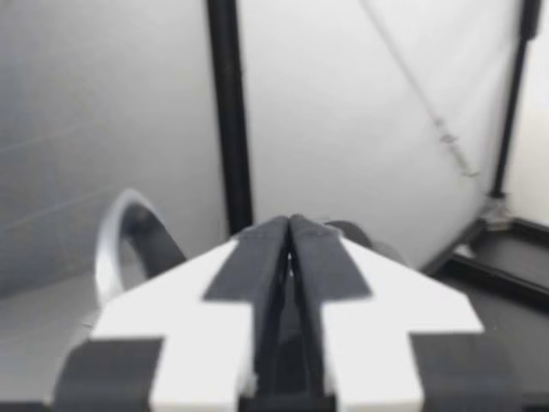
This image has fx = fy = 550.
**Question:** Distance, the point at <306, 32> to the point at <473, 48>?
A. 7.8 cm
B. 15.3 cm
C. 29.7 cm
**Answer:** C

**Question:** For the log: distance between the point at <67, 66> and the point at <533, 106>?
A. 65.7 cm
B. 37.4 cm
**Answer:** A

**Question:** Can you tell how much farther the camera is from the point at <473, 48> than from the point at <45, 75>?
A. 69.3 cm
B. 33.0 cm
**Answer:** B

